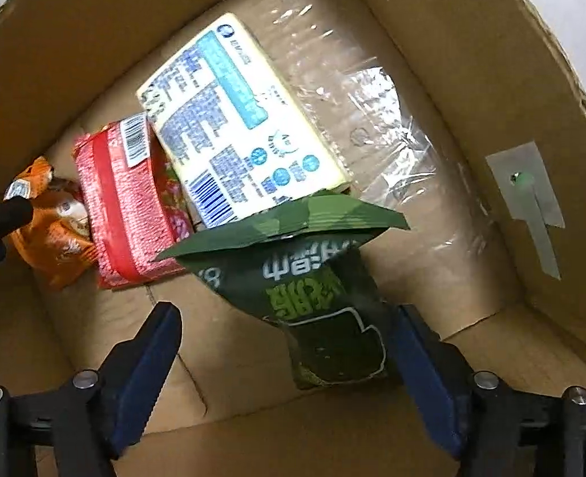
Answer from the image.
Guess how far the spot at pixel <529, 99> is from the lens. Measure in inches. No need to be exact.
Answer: 3 in.
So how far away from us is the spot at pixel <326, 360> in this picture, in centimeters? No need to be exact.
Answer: 13 cm.
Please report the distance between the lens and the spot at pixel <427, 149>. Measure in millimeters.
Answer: 162 mm.
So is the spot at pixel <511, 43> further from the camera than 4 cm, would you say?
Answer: Yes.
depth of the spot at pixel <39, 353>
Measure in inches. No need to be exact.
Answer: 9 in.
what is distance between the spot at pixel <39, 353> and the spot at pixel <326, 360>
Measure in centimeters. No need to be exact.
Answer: 24 cm.
